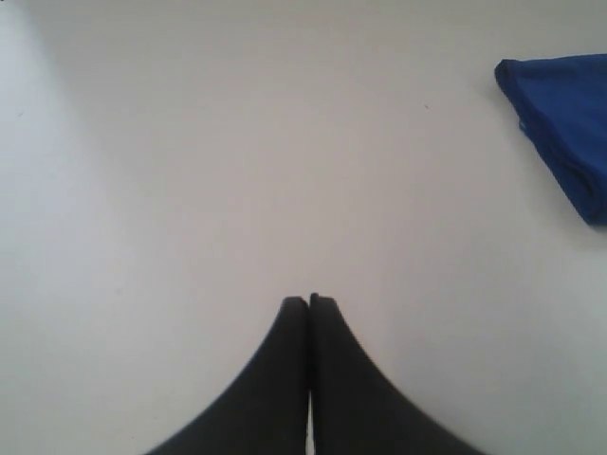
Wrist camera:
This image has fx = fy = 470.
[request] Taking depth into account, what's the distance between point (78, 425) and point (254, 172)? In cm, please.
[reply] Close to 19.7 centimetres.
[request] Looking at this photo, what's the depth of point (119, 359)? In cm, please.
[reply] 24.4 centimetres from the camera.
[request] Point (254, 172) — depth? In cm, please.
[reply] Maybe 35.3 centimetres.
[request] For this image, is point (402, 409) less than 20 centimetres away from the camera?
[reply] Yes.
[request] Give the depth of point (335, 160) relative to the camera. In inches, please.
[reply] Close to 14.1 inches.
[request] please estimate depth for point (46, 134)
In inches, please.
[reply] That's 15.8 inches.
